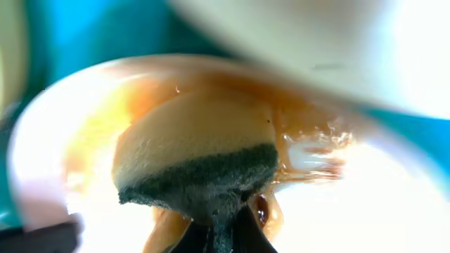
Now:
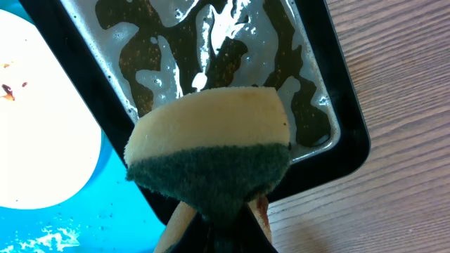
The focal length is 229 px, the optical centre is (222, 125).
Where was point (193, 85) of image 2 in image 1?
out of view
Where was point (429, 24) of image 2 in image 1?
out of view
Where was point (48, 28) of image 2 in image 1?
out of view
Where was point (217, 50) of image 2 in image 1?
out of view
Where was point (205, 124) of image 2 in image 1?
moved
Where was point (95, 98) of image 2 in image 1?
out of view
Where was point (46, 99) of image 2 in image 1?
out of view
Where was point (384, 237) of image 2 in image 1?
out of view
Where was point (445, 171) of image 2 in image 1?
out of view
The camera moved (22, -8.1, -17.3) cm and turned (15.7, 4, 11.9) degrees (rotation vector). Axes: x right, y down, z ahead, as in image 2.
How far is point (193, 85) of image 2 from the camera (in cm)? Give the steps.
Same point in image 1: out of view, so can't triangulate
Depth by eye ≈ 20.5 cm
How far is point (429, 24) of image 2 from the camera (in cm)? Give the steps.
Same point in image 1: out of view, so can't triangulate
Depth by eye ≈ 18.3 cm
